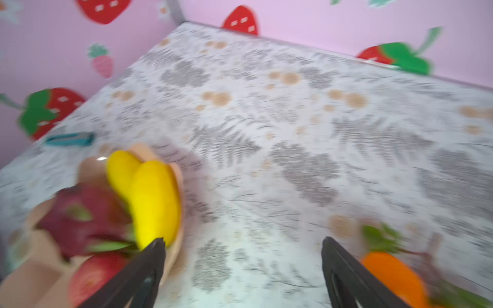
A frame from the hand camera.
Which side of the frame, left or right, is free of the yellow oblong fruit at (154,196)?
Right
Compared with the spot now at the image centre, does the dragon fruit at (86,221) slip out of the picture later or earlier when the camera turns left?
Later
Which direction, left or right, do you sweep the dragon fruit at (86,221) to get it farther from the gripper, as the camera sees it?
Left
